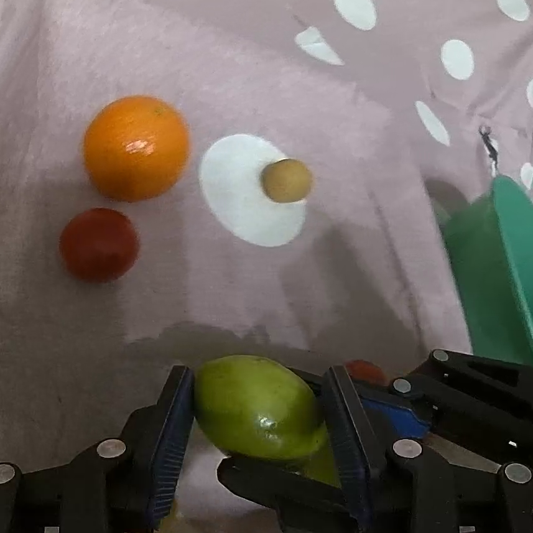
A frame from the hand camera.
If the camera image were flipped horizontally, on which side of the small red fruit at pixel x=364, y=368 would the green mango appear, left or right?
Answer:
right
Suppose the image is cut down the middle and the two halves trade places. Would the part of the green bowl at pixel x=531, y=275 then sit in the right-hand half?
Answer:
no
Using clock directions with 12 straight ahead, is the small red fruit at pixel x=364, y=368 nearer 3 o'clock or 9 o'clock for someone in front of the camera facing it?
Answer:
9 o'clock
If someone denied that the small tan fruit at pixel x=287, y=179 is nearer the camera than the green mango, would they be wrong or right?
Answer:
right
